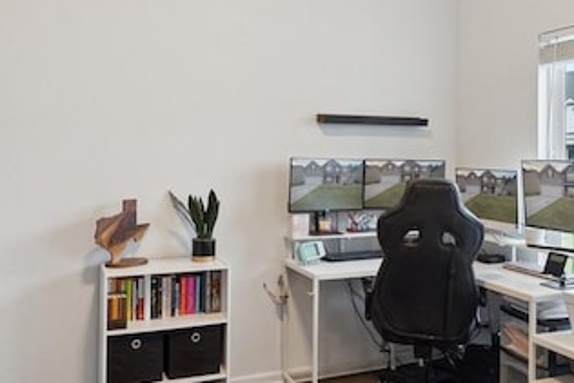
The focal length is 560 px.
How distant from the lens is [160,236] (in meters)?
3.08

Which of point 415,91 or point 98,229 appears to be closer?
point 98,229

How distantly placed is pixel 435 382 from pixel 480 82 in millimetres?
1899

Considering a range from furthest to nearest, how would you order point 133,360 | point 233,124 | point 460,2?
1. point 460,2
2. point 233,124
3. point 133,360

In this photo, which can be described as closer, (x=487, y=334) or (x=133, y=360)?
(x=133, y=360)

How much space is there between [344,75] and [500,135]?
1037 mm

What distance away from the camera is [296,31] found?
3.39 meters

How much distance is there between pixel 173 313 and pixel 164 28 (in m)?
1.53

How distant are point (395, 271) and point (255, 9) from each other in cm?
170

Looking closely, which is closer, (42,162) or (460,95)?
(42,162)

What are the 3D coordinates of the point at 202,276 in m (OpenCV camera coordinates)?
(-0.45, 0.46, 2.96)

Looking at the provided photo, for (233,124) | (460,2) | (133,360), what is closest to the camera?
(133,360)

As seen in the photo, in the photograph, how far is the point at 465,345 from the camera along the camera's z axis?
9.80 feet

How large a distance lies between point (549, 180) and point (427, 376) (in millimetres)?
1150

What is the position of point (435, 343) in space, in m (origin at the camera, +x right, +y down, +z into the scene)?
(0.71, 0.73, 2.66)

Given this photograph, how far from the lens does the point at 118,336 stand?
270 cm

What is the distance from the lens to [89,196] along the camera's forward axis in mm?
2923

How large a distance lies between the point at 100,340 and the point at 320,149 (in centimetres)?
167

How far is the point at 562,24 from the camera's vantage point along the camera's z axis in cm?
311

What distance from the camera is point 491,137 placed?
3596 mm

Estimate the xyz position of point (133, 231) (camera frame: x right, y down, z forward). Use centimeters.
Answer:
(-79, 21, 286)

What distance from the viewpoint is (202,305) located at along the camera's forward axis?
297cm

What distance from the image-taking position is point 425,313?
8.71ft
